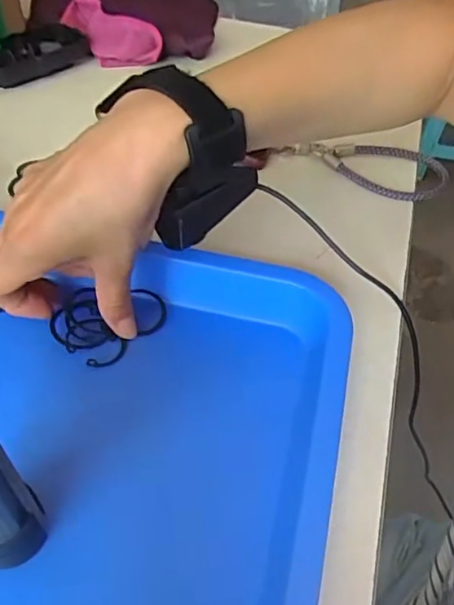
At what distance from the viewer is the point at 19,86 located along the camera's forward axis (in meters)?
0.569

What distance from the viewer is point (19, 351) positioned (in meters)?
0.345

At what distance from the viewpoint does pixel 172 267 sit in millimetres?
368

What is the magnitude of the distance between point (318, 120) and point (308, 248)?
0.103 m

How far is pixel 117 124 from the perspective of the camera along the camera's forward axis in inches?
11.72

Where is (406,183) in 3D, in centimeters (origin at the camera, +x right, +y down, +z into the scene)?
(16.7, -10.5, 51.0)

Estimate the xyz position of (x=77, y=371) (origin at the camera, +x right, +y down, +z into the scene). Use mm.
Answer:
(-89, 44, 334)

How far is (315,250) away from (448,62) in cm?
14.7

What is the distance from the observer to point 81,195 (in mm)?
291

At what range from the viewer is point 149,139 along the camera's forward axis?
292 mm

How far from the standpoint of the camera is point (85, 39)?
0.602 metres

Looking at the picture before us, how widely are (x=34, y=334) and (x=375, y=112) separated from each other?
0.832ft

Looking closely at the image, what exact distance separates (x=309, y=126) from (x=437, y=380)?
118.9 cm

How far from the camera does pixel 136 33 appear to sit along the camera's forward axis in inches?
23.48

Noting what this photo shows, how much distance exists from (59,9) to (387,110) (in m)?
0.455

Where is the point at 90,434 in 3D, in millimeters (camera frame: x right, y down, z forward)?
(-76, 77, 310)

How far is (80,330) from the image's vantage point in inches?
13.84

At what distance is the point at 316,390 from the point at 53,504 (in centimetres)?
15.7
